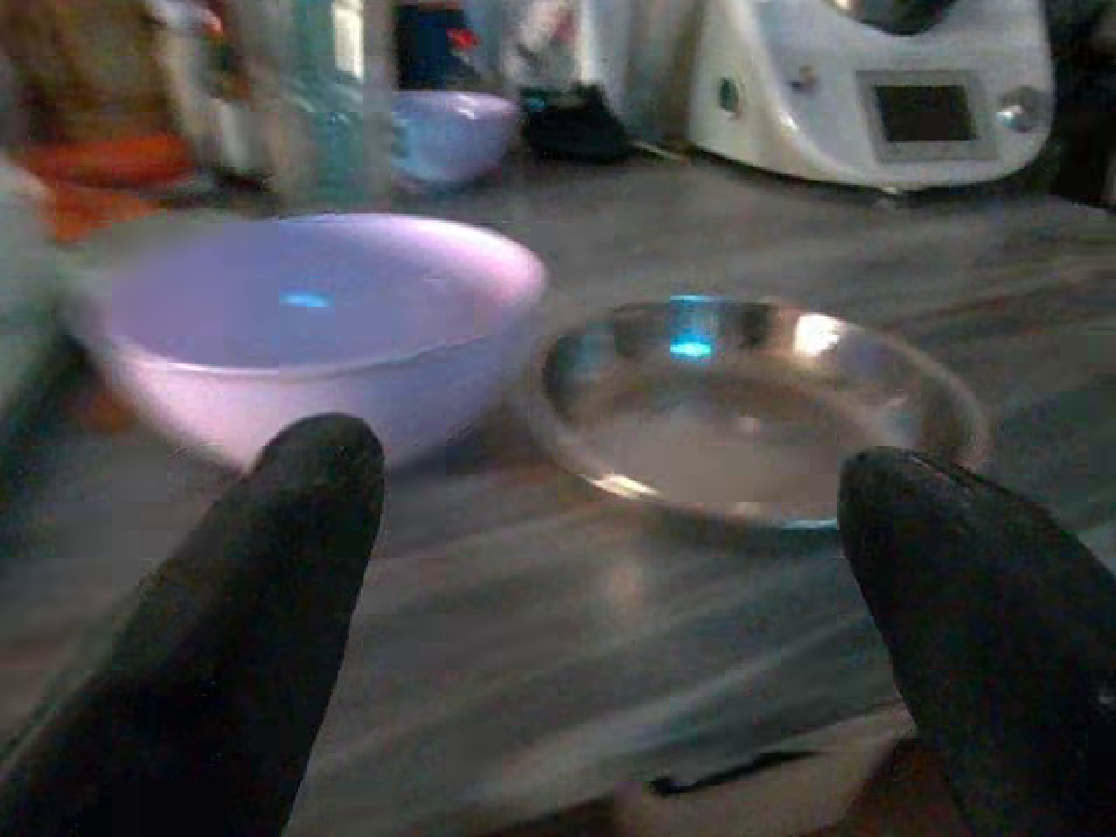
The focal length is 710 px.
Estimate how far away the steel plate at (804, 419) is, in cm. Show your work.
True span ≈ 16.0 cm
Opposite edges: (525, 386), (986, 441)
Span in pixels = √((986 − 525)² + (441 − 386)²) = 464 px
Distance = focal length × true span / span in pixels = 710 × 16.0 / 464 = 24.5 cm
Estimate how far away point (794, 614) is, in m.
0.199
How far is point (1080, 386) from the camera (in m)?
0.316
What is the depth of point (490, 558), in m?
0.213
